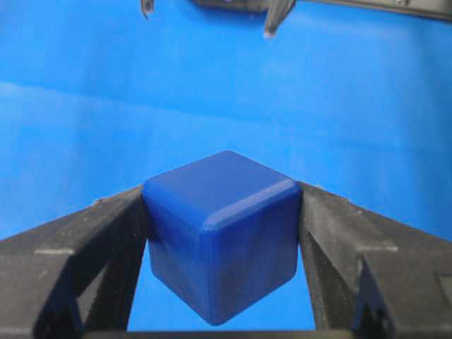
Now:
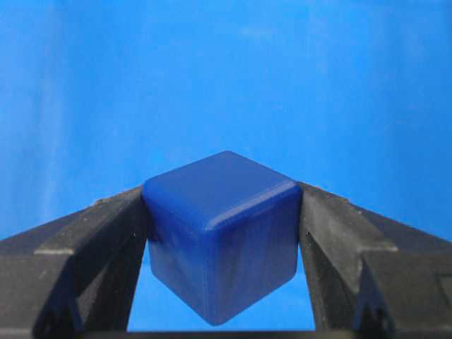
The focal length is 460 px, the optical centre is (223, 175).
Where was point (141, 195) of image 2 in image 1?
on the gripper
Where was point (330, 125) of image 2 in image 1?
hidden
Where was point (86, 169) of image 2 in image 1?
hidden
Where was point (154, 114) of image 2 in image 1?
hidden
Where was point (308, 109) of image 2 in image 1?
hidden
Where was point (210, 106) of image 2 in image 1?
hidden
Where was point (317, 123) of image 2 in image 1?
hidden
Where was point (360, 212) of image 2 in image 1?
on the gripper
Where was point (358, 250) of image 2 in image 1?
on the gripper
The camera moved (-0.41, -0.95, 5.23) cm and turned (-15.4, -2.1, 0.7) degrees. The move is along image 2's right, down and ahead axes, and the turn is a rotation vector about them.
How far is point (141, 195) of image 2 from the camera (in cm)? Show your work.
Same point in image 1: it moves with the camera, so can't triangulate
Depth by eye ~ 14.0 cm
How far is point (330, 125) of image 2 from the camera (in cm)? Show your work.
Same point in image 1: hidden, so can't triangulate
Depth by eye ~ 40.2 cm
